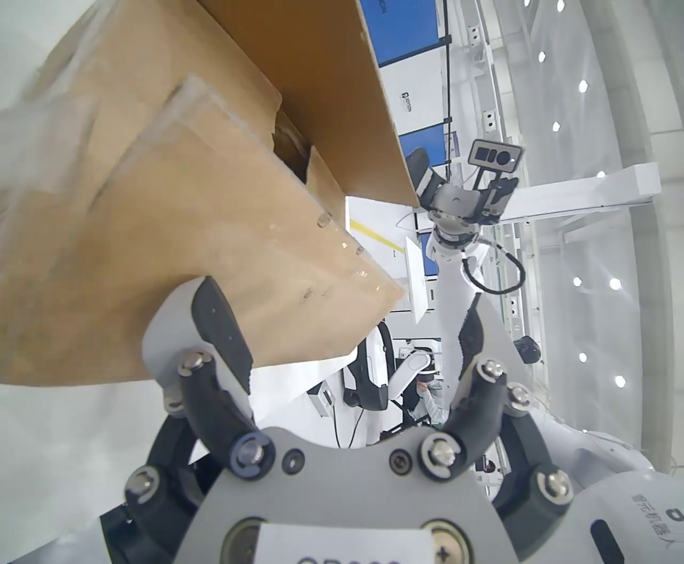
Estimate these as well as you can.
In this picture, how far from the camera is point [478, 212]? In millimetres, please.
307 mm
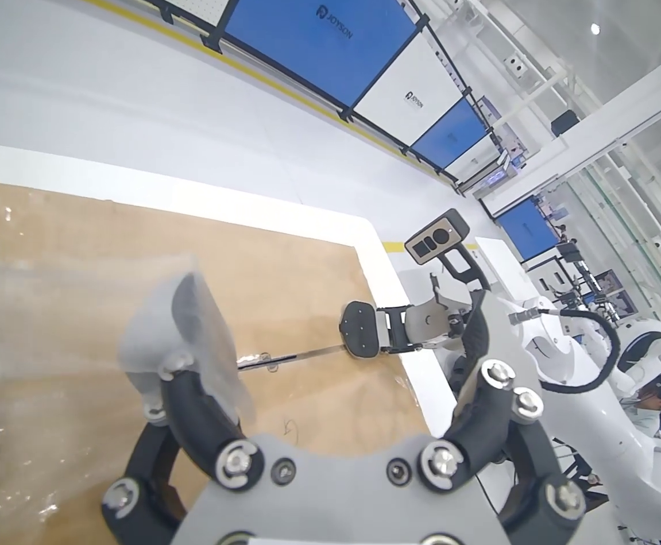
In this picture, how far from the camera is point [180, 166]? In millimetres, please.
1228 mm
